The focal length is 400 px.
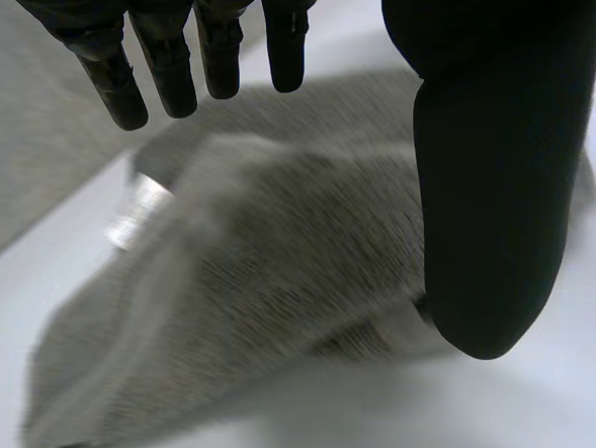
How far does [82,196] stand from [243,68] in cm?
32.7

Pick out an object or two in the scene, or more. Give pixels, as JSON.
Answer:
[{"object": "white tag", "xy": [138, 211]}]

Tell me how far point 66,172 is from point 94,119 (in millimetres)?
88

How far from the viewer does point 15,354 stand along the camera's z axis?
13.49 inches

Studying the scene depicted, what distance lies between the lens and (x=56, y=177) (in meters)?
0.56

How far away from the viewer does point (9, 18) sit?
1.643ft

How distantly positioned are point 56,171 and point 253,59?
35.8 cm

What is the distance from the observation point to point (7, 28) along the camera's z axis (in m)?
0.50

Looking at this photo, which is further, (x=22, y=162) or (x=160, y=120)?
(x=160, y=120)

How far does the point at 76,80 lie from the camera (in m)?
0.56

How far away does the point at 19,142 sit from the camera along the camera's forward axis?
528 millimetres

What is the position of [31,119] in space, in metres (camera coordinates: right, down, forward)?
(-0.357, -0.141, 0.532)

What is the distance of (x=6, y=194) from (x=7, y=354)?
0.892ft

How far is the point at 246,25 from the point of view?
0.72 meters

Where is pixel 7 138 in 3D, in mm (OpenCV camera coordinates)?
(-380, -112, 518)

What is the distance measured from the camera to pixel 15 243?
0.54 m
